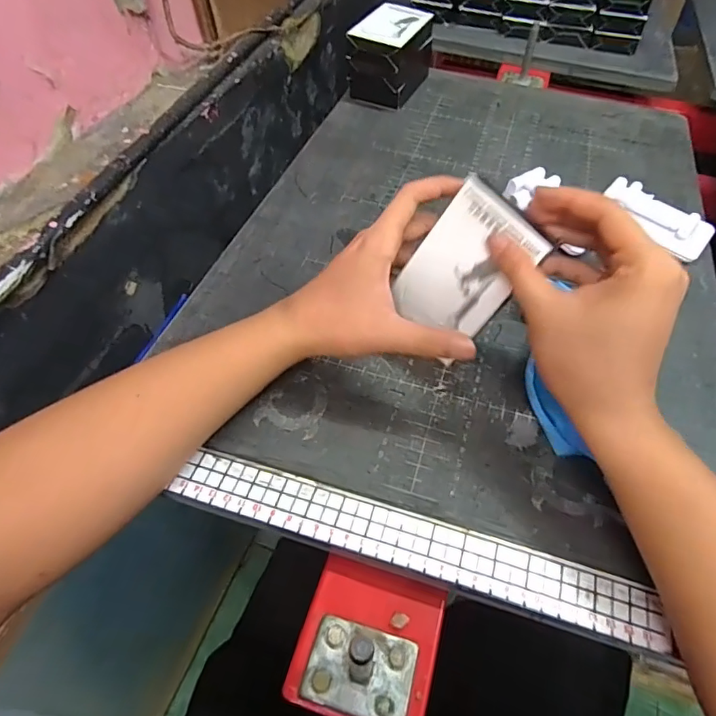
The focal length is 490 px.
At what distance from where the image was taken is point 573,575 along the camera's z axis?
0.981ft

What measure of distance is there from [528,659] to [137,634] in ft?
2.171

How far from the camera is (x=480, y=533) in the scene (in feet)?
1.031

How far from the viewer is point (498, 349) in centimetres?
39.2

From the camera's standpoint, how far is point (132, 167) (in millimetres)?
705

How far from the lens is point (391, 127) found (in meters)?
0.572

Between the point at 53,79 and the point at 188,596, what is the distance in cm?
83.4

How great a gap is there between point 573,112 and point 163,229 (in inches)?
25.73

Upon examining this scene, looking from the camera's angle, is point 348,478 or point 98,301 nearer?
point 348,478

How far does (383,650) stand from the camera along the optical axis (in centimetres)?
30.1

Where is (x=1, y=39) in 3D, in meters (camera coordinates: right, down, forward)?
(-0.431, -0.389, 0.600)

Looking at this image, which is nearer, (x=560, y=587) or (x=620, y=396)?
(x=620, y=396)

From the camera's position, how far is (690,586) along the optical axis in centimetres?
23.9

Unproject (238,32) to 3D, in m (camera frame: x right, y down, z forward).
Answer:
(-0.231, -0.638, 0.921)

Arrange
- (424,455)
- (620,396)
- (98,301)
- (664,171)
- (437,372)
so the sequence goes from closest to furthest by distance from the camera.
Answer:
(620,396) → (424,455) → (437,372) → (664,171) → (98,301)

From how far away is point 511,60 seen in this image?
725mm

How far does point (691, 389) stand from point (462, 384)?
0.592 ft

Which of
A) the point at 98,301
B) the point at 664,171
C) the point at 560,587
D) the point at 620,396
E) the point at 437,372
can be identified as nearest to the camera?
the point at 620,396

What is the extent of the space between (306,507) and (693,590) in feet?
0.711

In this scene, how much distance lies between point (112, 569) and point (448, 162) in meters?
0.780

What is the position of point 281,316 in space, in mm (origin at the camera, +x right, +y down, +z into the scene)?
(-50, -29, 333)

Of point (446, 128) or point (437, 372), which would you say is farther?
point (446, 128)

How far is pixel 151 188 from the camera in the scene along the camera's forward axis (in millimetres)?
764
